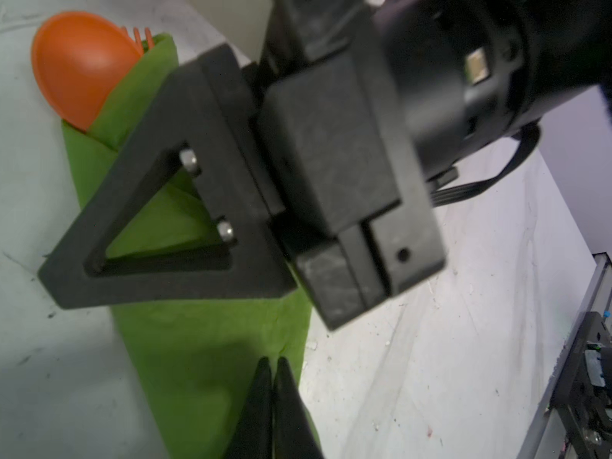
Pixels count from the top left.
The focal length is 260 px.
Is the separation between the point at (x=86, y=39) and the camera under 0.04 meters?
No
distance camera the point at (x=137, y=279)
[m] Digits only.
0.077
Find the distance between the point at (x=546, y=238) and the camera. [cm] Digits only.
38.6
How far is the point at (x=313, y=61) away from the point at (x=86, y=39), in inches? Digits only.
4.3
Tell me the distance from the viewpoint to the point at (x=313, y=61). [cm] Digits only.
4.3
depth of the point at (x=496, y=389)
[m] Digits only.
0.221
